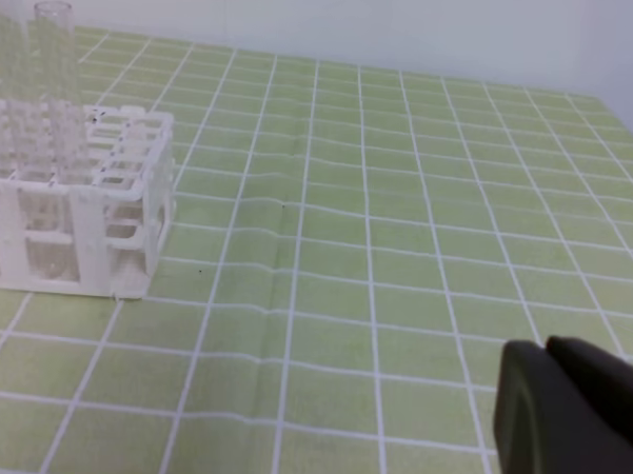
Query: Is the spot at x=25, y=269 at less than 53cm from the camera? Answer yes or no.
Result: Yes.
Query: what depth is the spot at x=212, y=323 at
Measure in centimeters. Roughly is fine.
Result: The spot at x=212, y=323 sits about 40cm away.
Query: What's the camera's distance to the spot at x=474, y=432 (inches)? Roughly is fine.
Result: I'd estimate 14in.
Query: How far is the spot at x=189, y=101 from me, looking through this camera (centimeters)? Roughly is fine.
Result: 69cm from the camera.
